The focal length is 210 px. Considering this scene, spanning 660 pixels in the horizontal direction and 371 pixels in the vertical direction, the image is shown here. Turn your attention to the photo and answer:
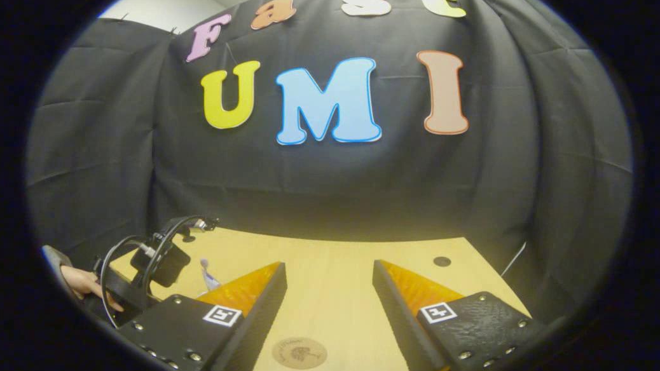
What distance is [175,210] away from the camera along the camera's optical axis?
0.872 meters

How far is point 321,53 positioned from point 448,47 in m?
0.437

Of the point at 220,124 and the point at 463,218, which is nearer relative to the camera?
the point at 463,218

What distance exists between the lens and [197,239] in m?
0.601

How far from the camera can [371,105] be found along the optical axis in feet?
1.815

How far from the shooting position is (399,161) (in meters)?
0.577

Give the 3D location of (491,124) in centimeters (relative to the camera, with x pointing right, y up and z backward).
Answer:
(49.6, 20.7, -44.8)

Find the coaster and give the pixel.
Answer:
(299, 353)

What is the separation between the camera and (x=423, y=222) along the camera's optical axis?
60.8 centimetres

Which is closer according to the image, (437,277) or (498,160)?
(437,277)

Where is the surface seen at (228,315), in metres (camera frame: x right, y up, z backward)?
(-0.046, -0.069, -0.066)

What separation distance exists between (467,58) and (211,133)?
3.363 ft

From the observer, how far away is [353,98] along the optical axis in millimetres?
565

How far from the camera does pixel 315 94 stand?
1.976 feet

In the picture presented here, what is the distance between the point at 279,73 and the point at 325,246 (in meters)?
0.700

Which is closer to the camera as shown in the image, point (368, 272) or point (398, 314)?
point (398, 314)

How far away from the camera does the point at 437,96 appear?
481mm

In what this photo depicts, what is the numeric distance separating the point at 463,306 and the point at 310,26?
0.884m
